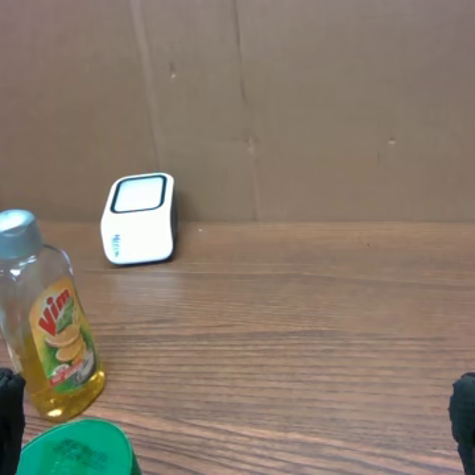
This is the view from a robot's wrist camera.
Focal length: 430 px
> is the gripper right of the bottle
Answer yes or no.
yes
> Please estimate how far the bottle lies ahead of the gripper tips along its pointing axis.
approx. 0.178 meters
